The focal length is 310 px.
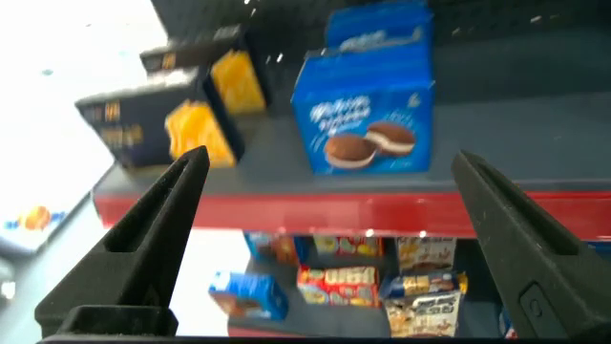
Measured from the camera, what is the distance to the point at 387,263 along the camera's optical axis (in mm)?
676

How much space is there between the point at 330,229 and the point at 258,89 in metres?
0.23

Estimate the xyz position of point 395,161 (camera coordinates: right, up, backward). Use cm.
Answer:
(8.4, 1.5, -28.9)

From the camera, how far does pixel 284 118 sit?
41.5 centimetres

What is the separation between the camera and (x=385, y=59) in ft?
0.88

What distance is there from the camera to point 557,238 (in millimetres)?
83

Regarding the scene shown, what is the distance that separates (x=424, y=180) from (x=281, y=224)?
0.500ft

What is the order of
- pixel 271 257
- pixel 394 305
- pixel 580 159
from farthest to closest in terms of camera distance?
pixel 271 257
pixel 394 305
pixel 580 159

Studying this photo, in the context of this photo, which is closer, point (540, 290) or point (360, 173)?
point (540, 290)

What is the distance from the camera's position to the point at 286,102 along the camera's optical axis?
0.45m

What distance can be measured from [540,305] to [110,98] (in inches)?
15.73

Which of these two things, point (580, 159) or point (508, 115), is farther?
point (508, 115)

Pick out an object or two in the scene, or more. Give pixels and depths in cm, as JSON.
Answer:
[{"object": "blue cookie box", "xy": [368, 111], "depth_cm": 26.0}]

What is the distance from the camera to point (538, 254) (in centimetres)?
7.8

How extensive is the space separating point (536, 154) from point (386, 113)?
0.14 metres

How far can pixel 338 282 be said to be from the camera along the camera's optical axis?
23.31 inches

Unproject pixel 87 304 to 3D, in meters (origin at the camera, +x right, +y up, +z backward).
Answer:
(-0.046, -0.027, -0.065)

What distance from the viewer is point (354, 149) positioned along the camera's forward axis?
0.29 metres
